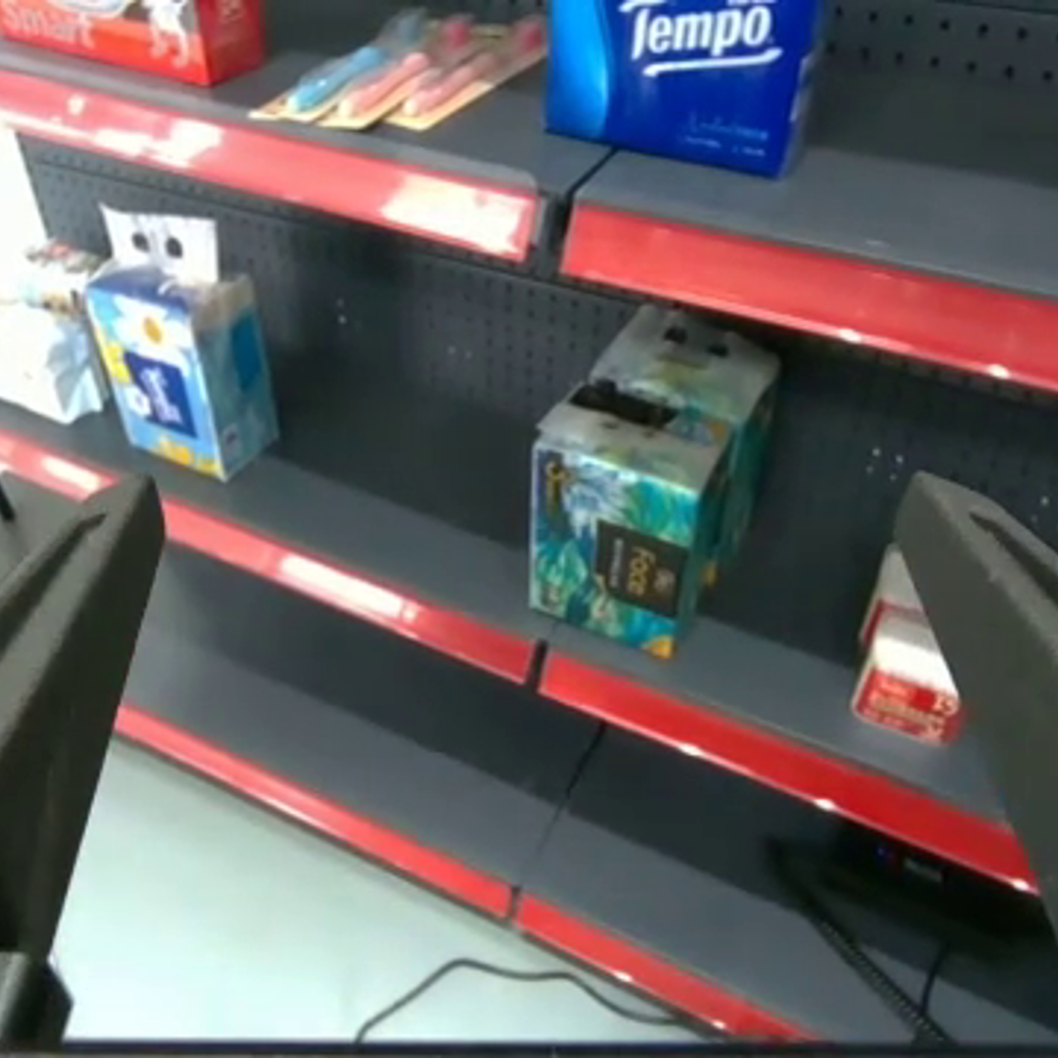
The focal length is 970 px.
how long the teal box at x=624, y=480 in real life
About 19.1 cm
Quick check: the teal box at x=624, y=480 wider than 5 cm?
Yes
